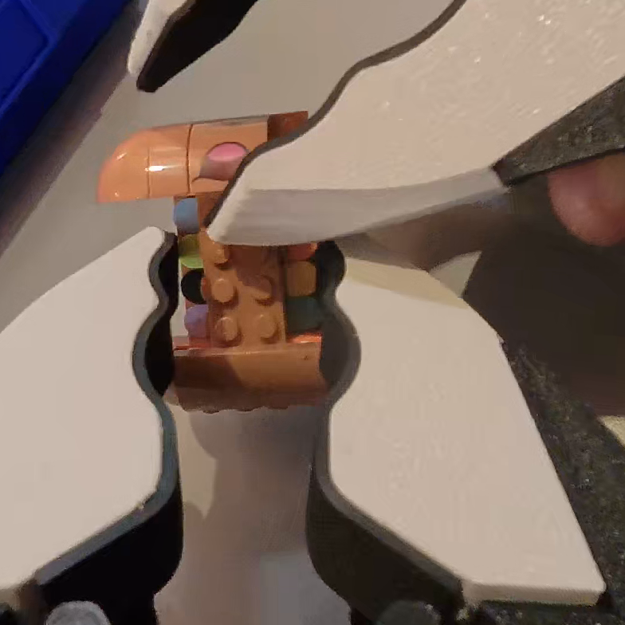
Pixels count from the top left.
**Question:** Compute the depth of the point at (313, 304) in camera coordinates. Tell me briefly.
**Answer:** Maybe 13.4 centimeters.

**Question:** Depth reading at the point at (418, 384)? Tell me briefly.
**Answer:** Estimated at 8.9 centimeters.

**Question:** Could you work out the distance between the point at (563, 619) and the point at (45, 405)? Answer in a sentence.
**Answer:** I'd say 6.3 centimeters.

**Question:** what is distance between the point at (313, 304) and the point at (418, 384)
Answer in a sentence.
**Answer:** It's about 4.9 centimeters.

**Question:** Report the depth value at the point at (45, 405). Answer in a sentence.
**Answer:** Its depth is about 8.1 centimeters.

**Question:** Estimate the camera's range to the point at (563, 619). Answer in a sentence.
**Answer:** It's roughly 6.5 centimeters from the lens.

